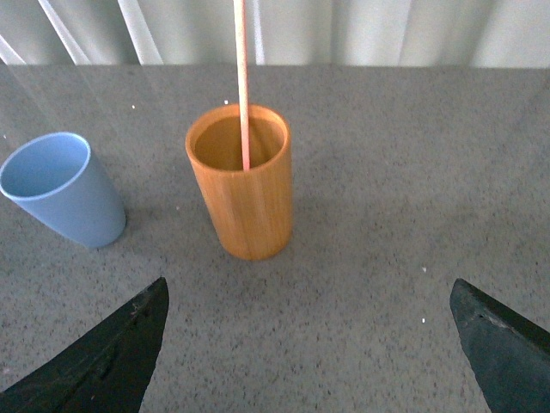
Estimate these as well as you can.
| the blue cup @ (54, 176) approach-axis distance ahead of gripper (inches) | 8.9 |
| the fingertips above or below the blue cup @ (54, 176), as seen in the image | below |
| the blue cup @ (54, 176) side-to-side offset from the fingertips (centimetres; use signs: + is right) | -22.5 |
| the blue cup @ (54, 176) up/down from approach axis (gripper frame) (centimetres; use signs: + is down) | 6.8 |
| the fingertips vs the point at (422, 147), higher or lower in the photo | lower |
